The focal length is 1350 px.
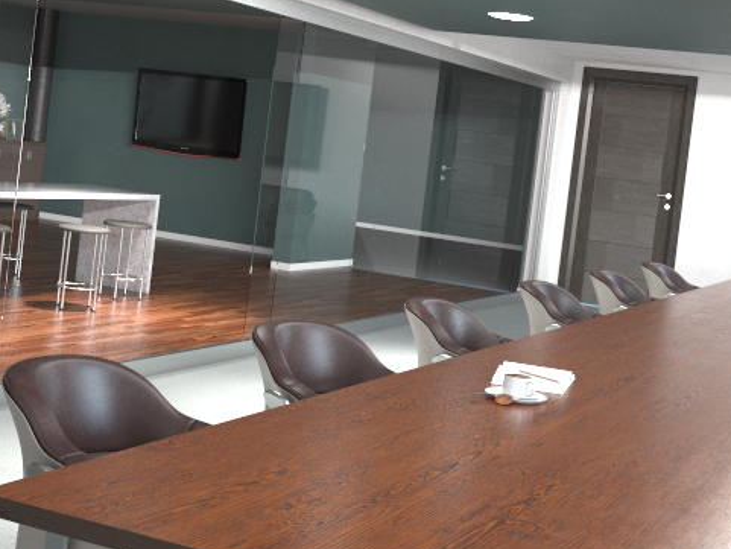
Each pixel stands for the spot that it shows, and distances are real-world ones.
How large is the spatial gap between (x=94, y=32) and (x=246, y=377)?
8308 mm

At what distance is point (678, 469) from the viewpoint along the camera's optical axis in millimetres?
2622

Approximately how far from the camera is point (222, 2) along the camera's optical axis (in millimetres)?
8688

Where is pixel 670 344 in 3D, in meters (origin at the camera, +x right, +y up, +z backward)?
(1.02, -0.23, -4.49)

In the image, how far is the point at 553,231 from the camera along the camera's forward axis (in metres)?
12.2

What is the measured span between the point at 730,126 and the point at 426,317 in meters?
7.93

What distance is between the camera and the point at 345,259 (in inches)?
334

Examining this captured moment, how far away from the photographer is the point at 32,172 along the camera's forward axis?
1411cm

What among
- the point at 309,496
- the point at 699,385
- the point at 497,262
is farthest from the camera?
the point at 497,262

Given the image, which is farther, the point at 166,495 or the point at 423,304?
the point at 423,304

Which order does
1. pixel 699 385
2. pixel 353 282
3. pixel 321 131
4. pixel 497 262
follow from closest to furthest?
pixel 699 385 < pixel 321 131 < pixel 353 282 < pixel 497 262

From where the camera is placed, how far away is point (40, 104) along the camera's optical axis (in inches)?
564

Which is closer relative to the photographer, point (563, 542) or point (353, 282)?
point (563, 542)

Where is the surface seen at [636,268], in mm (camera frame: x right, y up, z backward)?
(2415, 55, -11978)

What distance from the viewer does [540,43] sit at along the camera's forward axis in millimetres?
10741

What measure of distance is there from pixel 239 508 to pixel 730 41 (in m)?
5.93

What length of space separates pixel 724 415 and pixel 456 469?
1099mm

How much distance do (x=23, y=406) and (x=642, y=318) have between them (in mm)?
3152

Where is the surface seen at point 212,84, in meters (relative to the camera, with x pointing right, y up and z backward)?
(-1.55, 1.92, -13.55)

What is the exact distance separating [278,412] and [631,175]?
380 inches

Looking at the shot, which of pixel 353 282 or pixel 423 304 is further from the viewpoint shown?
pixel 353 282

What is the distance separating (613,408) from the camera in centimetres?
319

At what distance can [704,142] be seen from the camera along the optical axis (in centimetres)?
1162
